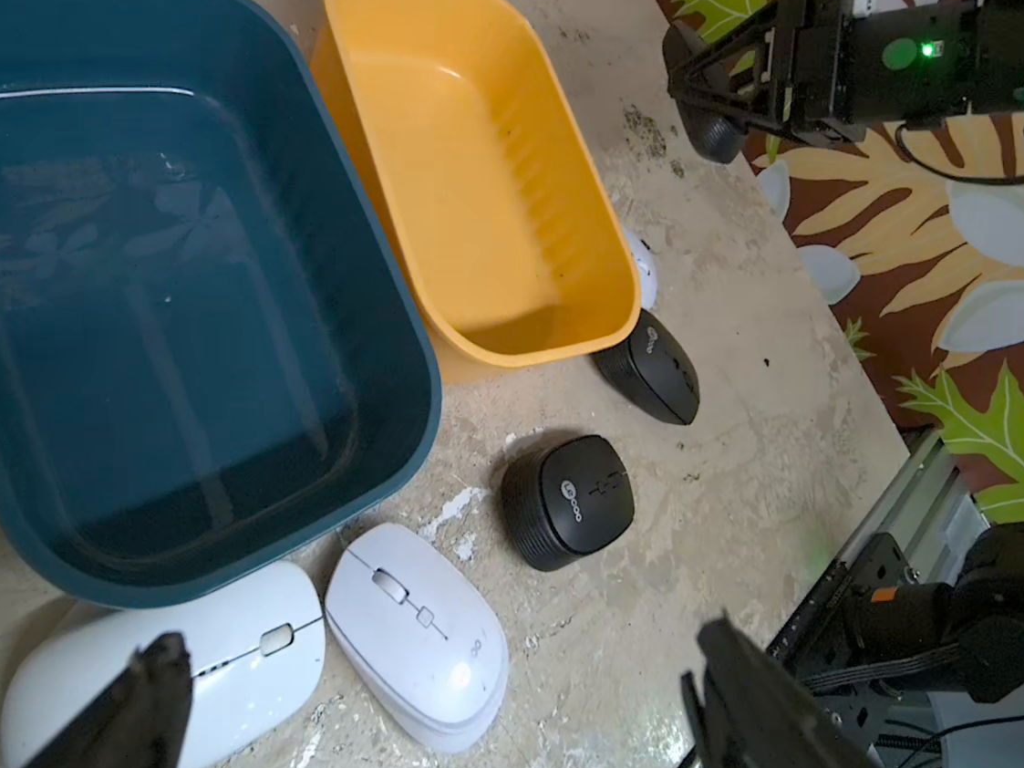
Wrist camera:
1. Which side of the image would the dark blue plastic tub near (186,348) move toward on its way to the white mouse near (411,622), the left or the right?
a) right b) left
a
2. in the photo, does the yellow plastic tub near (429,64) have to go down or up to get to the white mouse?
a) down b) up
a
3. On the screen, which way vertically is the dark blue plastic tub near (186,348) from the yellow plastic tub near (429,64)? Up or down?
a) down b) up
a
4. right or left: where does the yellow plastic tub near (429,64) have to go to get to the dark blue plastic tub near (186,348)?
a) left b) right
a
